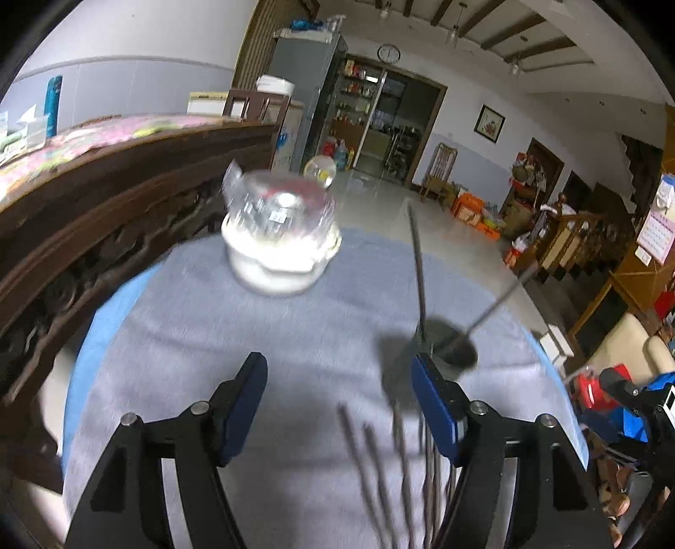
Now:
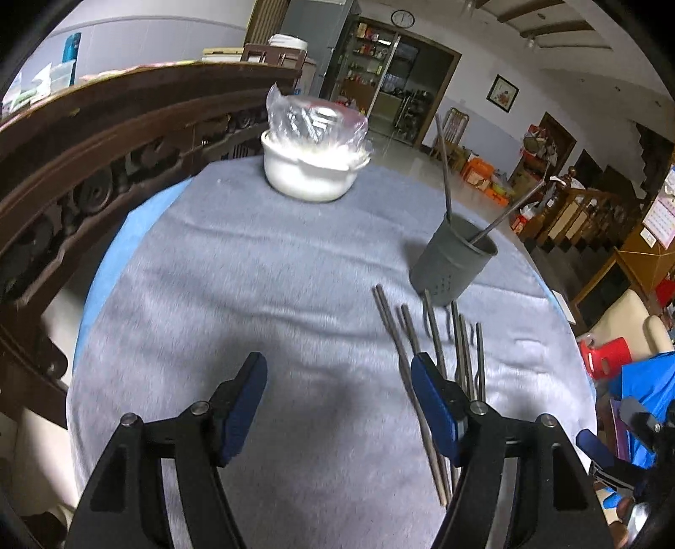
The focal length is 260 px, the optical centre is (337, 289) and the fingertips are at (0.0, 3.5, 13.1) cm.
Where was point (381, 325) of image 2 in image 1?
[343, 450]
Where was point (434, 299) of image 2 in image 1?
[406, 409]
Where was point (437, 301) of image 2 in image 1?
[410, 410]
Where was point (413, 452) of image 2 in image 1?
out of view
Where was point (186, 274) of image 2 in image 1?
[151, 394]
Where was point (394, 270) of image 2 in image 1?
[365, 377]
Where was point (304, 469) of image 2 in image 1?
out of view
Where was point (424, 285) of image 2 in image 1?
[396, 394]
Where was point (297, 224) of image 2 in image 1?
[261, 329]
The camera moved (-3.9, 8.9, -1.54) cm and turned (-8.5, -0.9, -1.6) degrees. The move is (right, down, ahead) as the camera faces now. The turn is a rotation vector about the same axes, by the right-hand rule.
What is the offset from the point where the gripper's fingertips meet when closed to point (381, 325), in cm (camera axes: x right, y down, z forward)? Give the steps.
In image 1: (343, 450)
Lens distortion: too large to triangulate
Depth ~ 27.0 cm
Right of the camera = (x - centre x) * depth / focal length = (381 - 337) * 27.0 / 260 = 4.6 cm
Down from the camera = (y - centre y) * depth / focal length = (325 - 289) * 27.0 / 260 = 3.7 cm
Offset = (right, down, depth) - fingertips = (4.6, 3.7, 27.0) - (0.0, 3.5, 13.1) = (4.6, 0.2, 13.9) cm
Between the fingers? no
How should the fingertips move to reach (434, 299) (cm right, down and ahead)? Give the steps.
In image 1: (406, 409)
Lens distortion: too large to triangulate
Depth ~ 31.2 cm
Right of the camera ~ 12.3 cm
Down from the camera ~ 1.2 cm
Offset = (right, down, depth) - fingertips = (12.3, 1.2, 31.2) - (0.0, 3.5, 13.1) = (12.3, -2.3, 18.1) cm
Between the fingers? no
